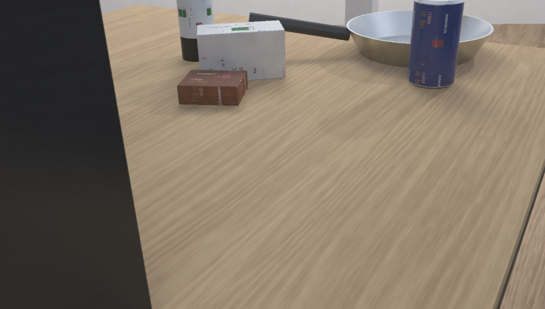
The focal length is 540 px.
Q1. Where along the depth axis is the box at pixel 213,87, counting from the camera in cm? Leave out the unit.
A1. 72.0

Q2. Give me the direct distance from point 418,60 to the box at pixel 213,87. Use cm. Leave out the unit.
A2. 28.8

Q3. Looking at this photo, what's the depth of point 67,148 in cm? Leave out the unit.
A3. 29.6

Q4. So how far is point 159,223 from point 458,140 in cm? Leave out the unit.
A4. 34.7

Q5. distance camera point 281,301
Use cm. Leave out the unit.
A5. 38.4

